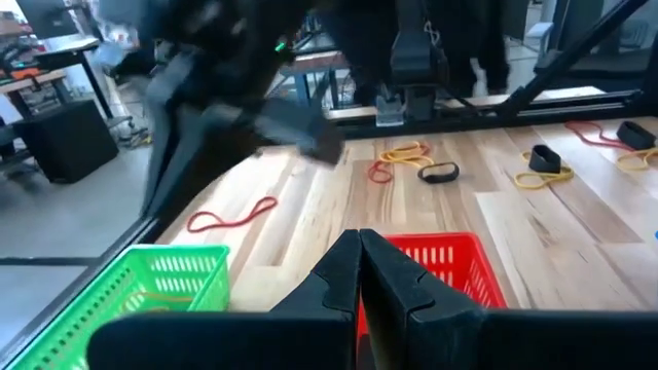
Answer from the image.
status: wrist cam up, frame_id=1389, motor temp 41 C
(1) what is distance of the red basket at pixel 452,261 to the camera
Roughly is fine.
Solution: Its depth is about 0.3 m.
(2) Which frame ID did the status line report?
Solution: The status line reported frame ID 1389.
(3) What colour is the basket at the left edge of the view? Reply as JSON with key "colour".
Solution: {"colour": "green"}
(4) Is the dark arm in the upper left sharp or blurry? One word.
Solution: Blurry
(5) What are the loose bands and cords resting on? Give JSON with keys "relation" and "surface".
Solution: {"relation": "on", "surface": "wooden tabletop"}
(6) How far from the camera would you say the spot at pixel 27,141 is? Roughly is fine.
Solution: Estimated at 2.8 m.
